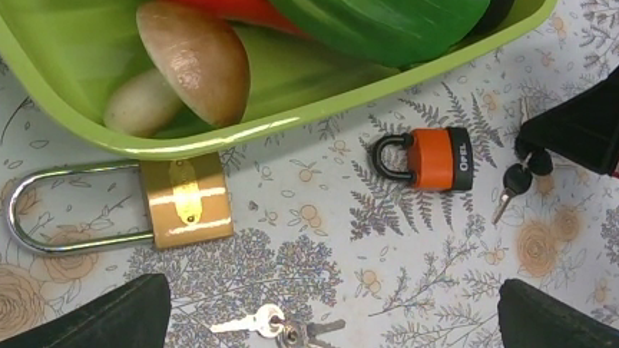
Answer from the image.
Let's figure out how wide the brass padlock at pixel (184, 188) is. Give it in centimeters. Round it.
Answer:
5 cm
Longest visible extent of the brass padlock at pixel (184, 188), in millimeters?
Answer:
114 mm
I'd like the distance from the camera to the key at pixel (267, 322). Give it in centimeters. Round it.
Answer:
34 cm
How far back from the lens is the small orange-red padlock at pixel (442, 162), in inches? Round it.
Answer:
15 in
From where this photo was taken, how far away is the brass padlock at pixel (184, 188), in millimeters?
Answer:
313 mm
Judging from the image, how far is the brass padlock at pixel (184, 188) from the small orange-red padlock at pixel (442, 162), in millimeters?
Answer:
174 mm
